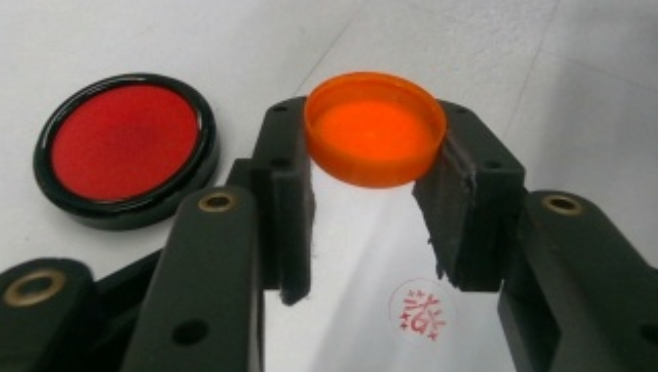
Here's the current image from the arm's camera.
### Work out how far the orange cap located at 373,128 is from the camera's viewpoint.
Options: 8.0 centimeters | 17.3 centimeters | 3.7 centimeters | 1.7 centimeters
8.0 centimeters

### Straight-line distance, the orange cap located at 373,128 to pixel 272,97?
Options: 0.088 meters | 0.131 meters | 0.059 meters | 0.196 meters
0.131 meters

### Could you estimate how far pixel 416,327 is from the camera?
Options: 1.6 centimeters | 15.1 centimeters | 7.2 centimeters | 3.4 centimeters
15.1 centimeters

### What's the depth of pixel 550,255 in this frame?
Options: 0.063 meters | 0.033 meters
0.063 meters

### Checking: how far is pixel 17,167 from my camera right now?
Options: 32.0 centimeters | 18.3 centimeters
18.3 centimeters

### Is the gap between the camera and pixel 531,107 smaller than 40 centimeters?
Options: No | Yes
Yes

